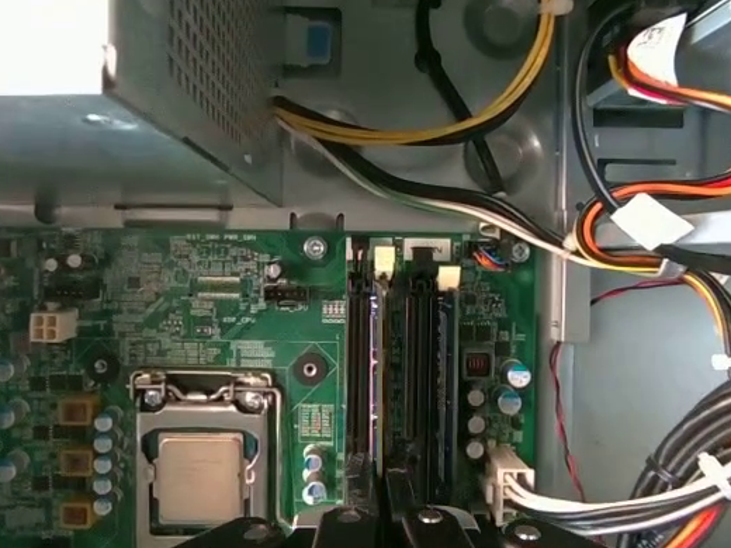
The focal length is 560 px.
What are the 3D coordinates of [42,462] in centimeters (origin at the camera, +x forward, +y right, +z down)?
(19.6, -11.6, 6.8)

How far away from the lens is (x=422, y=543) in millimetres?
100

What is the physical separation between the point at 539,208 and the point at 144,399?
6.27 inches

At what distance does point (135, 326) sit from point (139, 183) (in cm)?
7.8

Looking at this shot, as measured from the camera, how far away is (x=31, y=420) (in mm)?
196

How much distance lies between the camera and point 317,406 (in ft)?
0.653

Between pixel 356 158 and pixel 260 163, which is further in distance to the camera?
pixel 356 158

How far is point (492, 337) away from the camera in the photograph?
200 mm

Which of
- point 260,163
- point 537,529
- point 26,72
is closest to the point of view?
point 26,72

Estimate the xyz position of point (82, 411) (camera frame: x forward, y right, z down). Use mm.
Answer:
(190, -98, 48)

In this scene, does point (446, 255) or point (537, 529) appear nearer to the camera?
point (537, 529)

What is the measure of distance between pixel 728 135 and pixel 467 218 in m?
0.102

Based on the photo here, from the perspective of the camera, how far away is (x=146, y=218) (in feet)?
0.652

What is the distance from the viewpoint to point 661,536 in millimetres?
155

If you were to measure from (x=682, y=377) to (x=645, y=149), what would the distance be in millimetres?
89

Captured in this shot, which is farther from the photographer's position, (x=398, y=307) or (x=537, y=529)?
(x=398, y=307)

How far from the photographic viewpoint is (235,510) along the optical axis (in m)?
0.194

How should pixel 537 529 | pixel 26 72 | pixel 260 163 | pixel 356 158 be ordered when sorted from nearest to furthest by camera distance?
pixel 26 72 < pixel 537 529 < pixel 260 163 < pixel 356 158

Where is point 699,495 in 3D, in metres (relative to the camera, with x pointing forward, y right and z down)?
(0.148, 0.087, 0.058)

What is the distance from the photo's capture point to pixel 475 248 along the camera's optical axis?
19.5 centimetres

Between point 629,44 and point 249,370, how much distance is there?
155 mm

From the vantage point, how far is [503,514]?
0.180m

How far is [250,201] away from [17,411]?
4.49 inches
